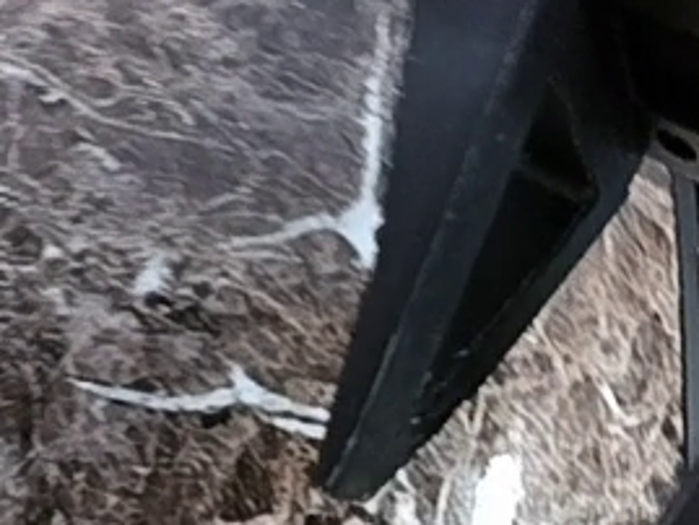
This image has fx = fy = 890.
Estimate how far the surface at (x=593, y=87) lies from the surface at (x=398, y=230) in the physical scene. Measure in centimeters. 3.9 centimeters
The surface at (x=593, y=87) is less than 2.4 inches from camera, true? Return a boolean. false
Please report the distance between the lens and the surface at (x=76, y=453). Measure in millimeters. 220 millimeters
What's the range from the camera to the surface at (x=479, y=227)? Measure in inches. 4.5 inches
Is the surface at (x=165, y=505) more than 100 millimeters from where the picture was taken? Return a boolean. true
